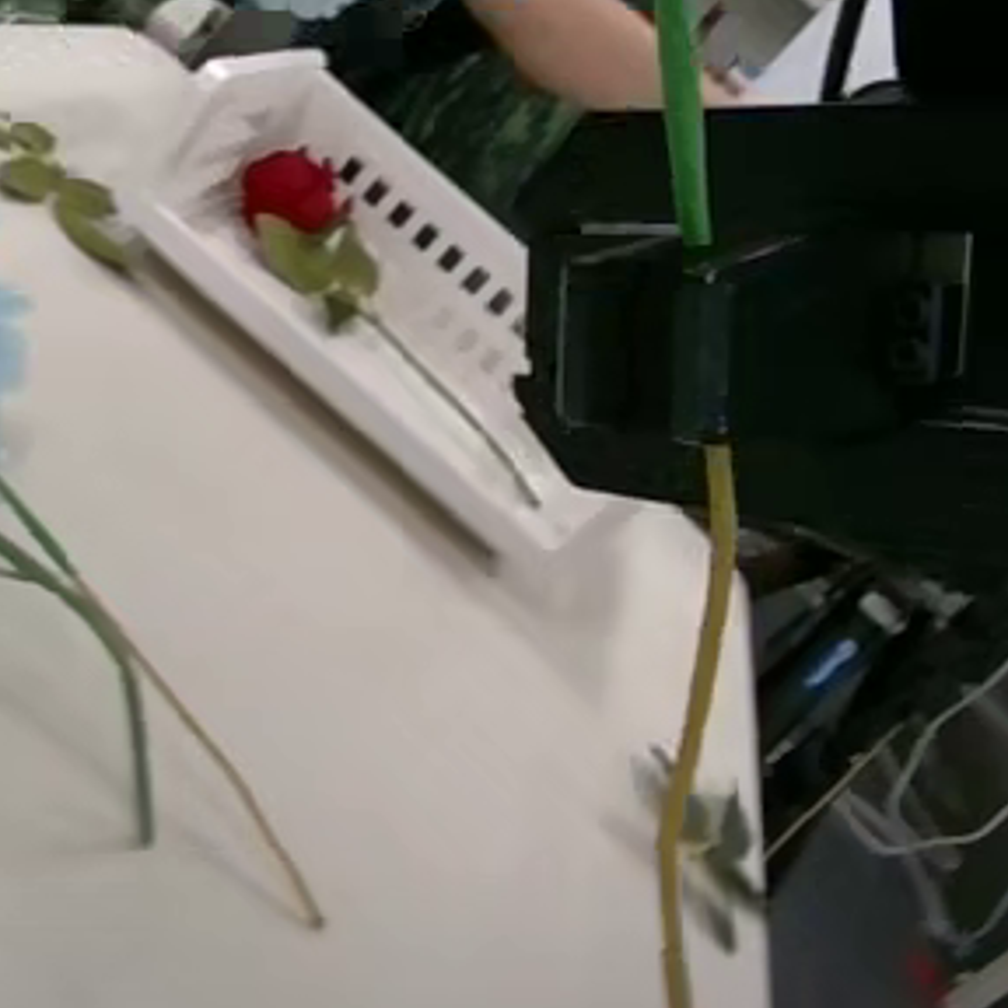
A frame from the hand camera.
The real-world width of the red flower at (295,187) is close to 2.6in.
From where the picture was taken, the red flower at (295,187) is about 37.0in away.
